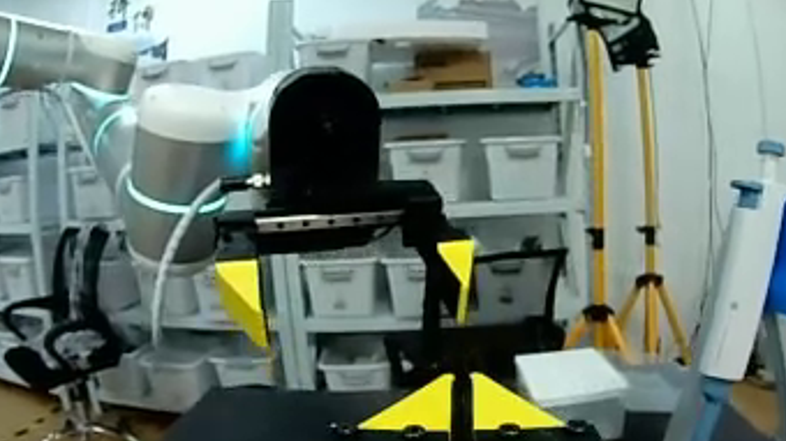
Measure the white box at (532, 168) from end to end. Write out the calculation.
Real size ≈ 26.1 cm
Edges: (488, 168), (558, 168)
Size in the image = 558 - 488 = 70 px
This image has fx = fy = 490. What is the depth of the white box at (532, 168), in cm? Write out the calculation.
Depth = focal length × real size / size in the image = 490 × 26.1 / 70 = 182.7 cm
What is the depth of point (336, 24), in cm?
225.0
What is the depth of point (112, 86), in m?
0.57
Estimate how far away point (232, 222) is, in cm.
24.0
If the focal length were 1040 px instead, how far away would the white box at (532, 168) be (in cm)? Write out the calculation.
Depth = focal length × real size / size in the image = 1040 × 26.1 / 70 = 387.8 cm
